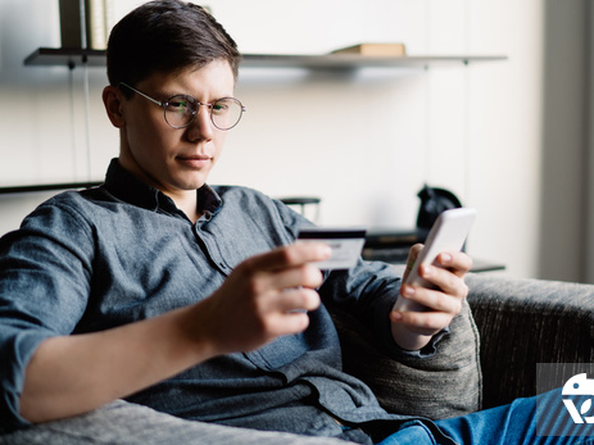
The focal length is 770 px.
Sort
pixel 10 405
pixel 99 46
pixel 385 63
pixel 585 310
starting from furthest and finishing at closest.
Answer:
pixel 385 63, pixel 99 46, pixel 585 310, pixel 10 405

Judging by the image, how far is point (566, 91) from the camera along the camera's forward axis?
292 cm

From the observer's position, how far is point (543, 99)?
288 cm

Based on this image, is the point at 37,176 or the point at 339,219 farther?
the point at 339,219

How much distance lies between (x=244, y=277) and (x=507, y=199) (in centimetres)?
217

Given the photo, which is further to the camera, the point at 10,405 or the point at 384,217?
the point at 384,217

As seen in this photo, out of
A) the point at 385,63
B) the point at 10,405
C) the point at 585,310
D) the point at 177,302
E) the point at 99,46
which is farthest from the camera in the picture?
the point at 385,63

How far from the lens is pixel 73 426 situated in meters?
0.88

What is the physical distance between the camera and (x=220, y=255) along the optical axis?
134cm

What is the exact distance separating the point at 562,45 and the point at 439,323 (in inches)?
80.6

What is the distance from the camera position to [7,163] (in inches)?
82.1

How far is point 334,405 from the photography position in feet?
3.95

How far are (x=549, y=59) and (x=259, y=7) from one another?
1182 mm

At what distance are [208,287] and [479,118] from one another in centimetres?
177

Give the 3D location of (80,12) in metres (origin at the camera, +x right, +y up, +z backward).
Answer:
(-0.55, 0.53, -1.97)

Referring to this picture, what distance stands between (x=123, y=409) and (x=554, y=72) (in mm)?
2425

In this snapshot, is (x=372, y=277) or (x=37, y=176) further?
(x=37, y=176)

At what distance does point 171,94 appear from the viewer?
4.16 ft

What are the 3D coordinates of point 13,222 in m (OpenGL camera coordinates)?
(-0.77, 0.00, -2.13)

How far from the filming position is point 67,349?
35.2 inches

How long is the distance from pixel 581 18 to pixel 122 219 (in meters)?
2.28

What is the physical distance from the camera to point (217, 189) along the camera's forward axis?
1.53 meters

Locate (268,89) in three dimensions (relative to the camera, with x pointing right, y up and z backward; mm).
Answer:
(-89, 422, -2427)
